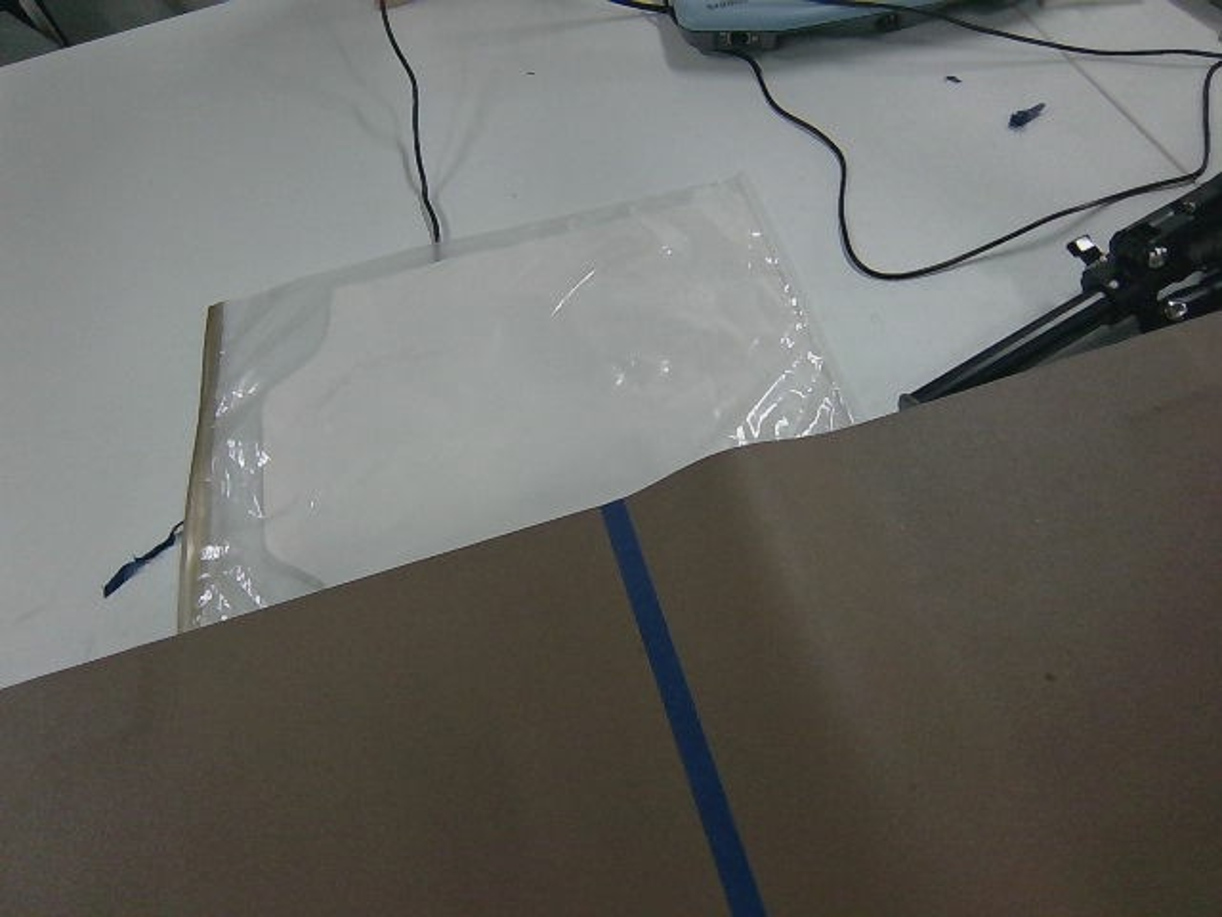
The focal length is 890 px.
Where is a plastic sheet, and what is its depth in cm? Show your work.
Pixel: (405, 409)
Edges: (193, 470), (790, 288)
Apparent span = √((790 − 193)² + (470 − 288)²) = 624 px
True span ≈ 37.3 cm
Distance = focal length × true span ÷ apparent span = 890 × 37.3 ÷ 624 = 53.2 cm
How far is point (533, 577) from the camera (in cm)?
34.1
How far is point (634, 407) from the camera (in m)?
0.508
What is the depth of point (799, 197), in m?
0.590
